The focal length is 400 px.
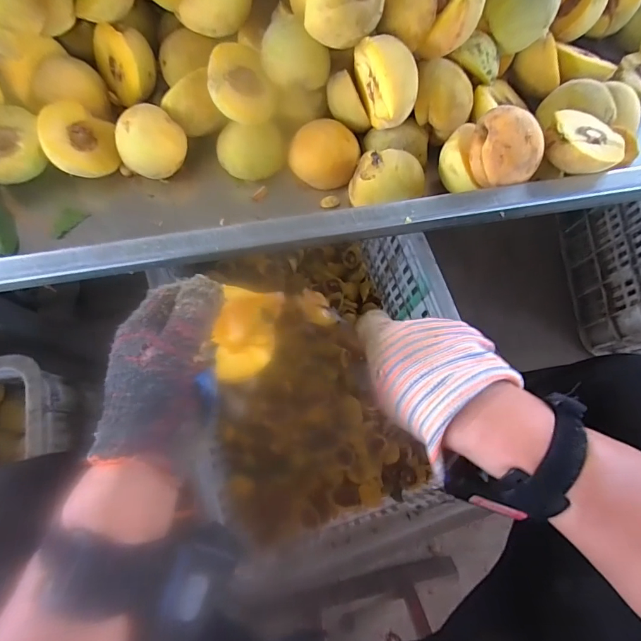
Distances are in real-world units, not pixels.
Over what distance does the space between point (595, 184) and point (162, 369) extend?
37.5cm

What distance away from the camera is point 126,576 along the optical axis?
21.5 cm

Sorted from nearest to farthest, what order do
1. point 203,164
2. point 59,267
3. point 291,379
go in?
1. point 59,267
2. point 203,164
3. point 291,379

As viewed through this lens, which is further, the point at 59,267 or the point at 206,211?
the point at 206,211

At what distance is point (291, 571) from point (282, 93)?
485 millimetres

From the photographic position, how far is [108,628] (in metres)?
0.209

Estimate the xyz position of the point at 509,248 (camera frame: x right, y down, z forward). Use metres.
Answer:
(0.373, -0.143, 0.795)

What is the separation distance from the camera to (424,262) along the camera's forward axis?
531 mm

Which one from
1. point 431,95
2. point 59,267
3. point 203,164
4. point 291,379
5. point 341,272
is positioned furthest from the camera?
point 341,272

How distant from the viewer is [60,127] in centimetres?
35.6

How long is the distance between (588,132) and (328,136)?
220 millimetres

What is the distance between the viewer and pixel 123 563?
0.704 ft

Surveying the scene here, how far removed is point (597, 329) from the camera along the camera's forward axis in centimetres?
73.6

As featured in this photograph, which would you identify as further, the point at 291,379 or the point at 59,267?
the point at 291,379

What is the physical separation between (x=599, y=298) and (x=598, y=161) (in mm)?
504

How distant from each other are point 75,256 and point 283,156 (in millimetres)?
204

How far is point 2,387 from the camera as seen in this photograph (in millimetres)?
536

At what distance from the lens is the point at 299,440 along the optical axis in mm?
569

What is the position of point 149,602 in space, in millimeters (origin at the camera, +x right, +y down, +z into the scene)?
(-94, 154, 221)

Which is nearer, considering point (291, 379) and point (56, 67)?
point (56, 67)

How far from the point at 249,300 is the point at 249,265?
0.489 metres

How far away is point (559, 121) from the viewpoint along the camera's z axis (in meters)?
0.340

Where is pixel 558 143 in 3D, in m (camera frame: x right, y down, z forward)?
(0.201, -0.150, 0.341)
